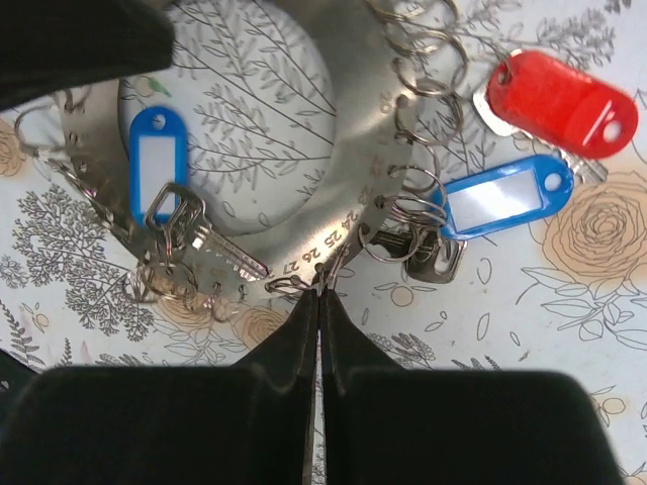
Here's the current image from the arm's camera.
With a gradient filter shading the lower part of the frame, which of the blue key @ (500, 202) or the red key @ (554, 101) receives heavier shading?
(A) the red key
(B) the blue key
B
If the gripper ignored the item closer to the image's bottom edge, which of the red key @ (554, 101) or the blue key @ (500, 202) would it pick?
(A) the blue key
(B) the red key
B
